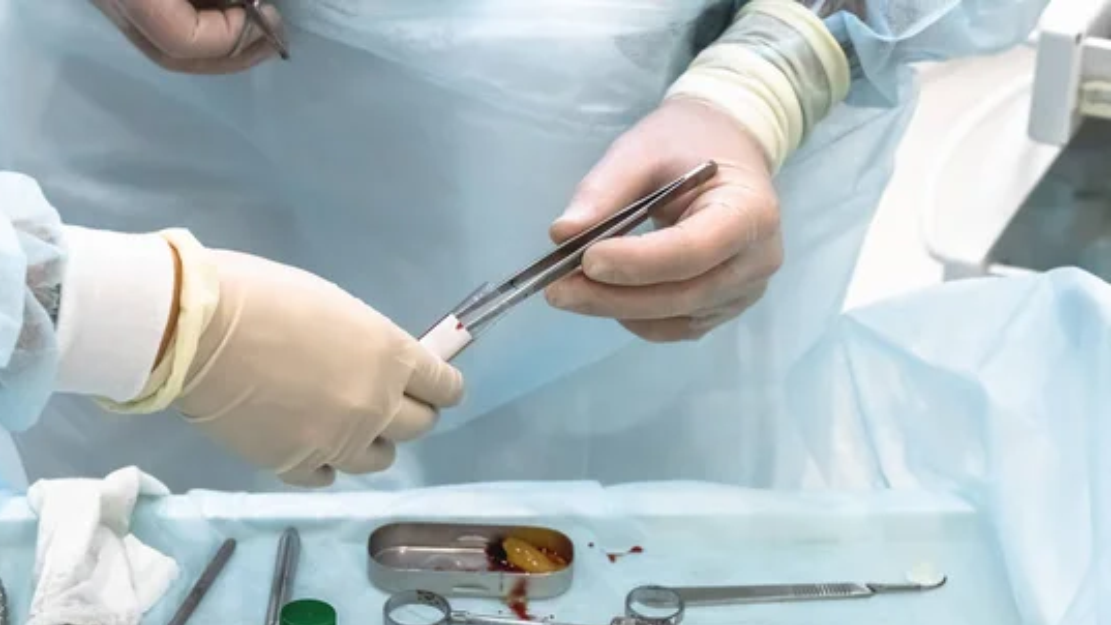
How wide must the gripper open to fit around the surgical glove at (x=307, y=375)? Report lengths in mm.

Somewhere near 82 mm.

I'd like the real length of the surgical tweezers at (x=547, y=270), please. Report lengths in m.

My estimate is 0.156 m.

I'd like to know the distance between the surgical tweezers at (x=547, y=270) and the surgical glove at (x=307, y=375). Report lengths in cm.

About 13.2 cm.

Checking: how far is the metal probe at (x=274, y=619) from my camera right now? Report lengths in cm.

Around 105.0 cm.

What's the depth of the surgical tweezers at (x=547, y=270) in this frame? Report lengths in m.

Its depth is about 1.053 m.

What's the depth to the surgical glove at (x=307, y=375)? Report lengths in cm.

The camera is 98.8 cm from the surgical glove at (x=307, y=375).

